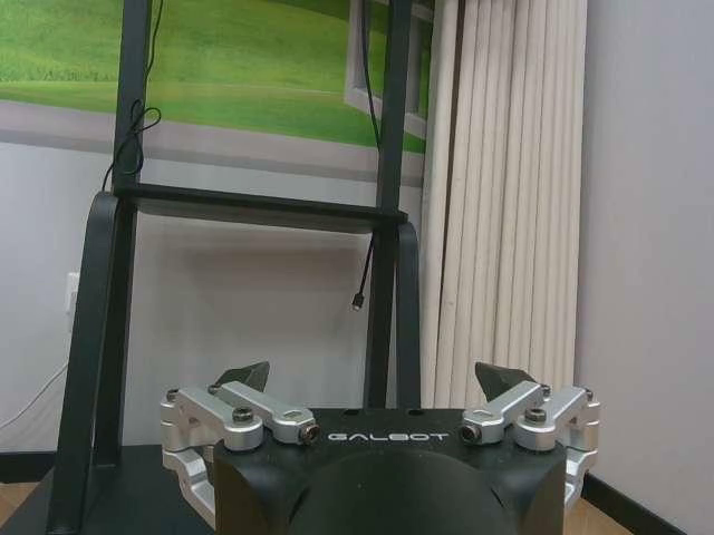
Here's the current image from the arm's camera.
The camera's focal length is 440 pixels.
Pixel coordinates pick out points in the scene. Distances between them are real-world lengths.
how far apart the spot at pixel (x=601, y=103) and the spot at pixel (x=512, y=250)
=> 41.0 cm.
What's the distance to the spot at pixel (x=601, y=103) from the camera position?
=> 100.5 cm.
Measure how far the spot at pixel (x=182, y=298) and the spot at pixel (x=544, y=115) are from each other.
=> 91.9 cm.
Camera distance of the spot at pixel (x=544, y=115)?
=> 99.2 cm.
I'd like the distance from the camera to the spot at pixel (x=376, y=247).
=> 95.5 cm.
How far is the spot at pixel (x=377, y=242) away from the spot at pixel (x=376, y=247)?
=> 1.3 cm.
